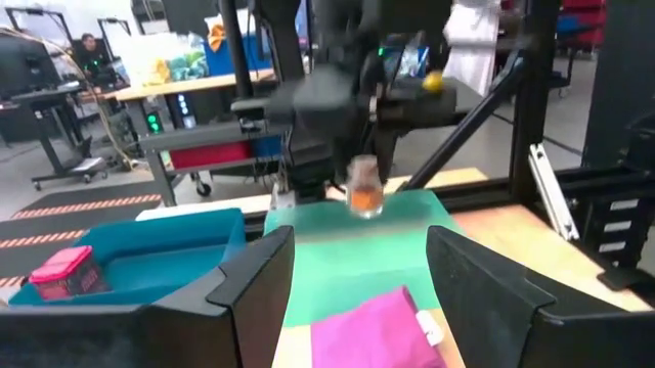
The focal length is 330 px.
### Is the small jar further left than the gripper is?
no

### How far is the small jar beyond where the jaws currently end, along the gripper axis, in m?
0.226 metres

